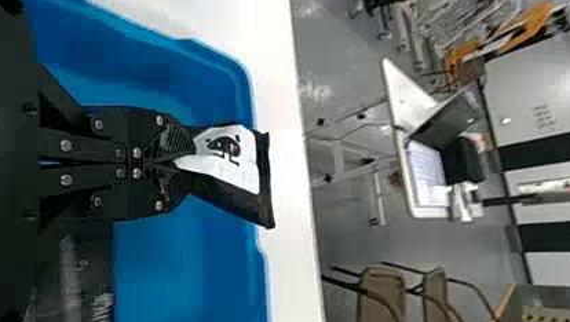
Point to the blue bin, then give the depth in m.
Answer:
(193, 266), 0.309 m

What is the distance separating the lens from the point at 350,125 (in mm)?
2331

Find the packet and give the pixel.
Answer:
[230,163]

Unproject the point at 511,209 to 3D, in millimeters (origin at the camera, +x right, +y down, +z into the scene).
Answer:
(6232, 1347, 8052)

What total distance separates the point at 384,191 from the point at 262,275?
2.313 metres

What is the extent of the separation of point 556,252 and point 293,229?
9995 millimetres

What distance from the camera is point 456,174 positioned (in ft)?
4.104

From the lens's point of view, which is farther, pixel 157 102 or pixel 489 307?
pixel 489 307

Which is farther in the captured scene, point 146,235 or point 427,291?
point 427,291

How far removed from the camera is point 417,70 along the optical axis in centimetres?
409.1

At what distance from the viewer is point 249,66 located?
0.454 m

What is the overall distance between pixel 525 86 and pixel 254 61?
32.936ft

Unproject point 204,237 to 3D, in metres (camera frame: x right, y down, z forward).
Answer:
(-0.085, 0.081, 0.317)

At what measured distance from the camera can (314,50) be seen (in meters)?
2.160

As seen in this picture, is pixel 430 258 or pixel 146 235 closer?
pixel 146 235

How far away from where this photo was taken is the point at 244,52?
0.452 metres

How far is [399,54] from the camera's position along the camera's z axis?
3666mm

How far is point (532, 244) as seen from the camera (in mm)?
7708

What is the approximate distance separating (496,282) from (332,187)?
4.970 m
